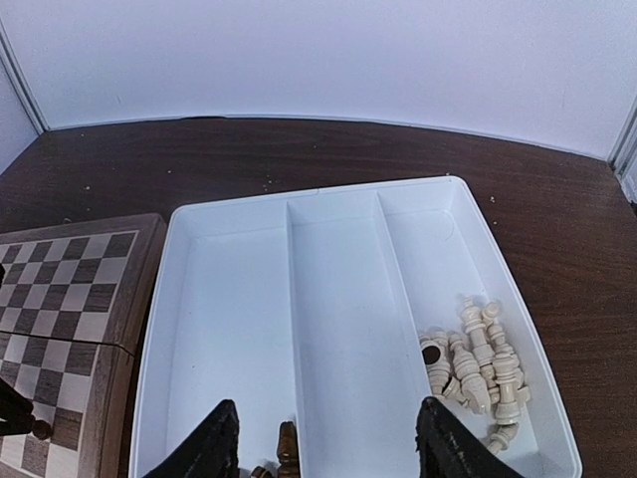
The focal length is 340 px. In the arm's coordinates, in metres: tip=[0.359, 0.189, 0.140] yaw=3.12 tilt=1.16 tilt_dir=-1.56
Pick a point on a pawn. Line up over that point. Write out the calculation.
Pawn: at (474, 388)
Spot straight below the gripper: (344, 455)
Gap right in the picture ≈ 0.084 m
Gap up in the picture ≈ 0.031 m
Picture right, in the arm's axes = (cos(yaw), sin(yaw)) = (cos(3.12), sin(3.12)) = (-1.000, 0.022)
Picture up, in the arm's axes = (-sin(yaw), cos(yaw)) = (-0.022, -1.000)
Move = gap right · picture right + gap up · picture up = 0.084 · (-1.000, 0.022) + 0.031 · (-0.022, -1.000) = (-0.085, -0.029) m
Goal = tip + move = (0.359, 0.189) + (-0.085, -0.029) = (0.274, 0.160) m
Length of the move = √((-0.085)² + (-0.029)²) = 0.090 m
Lined up before the move (within 0.02 m)? 0.090 ≥ 0.02, so no
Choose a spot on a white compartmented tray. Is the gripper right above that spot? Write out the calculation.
White compartmented tray: at (293, 299)
Spot straight below the gripper: (344, 455)
Gap right in the picture ≈ -0.035 m
Gap up in the picture ≈ 0.115 m
Picture right, in the arm's axes = (cos(yaw), sin(yaw)) = (cos(3.12), sin(3.12)) = (-1.000, 0.022)
Picture up, in the arm's axes = (-sin(yaw), cos(yaw)) = (-0.022, -1.000)
Move = gap right · picture right + gap up · picture up = -0.035 · (-1.000, 0.022) + 0.115 · (-0.022, -1.000) = (0.032, -0.116) m
Goal = tip + move = (0.359, 0.189) + (0.032, -0.116) = (0.391, 0.073) m
Length of the move = √(0.032² + (-0.116)²) = 0.120 m
Lined up (within 0.02 m)? 0.120 ≥ 0.02, so no
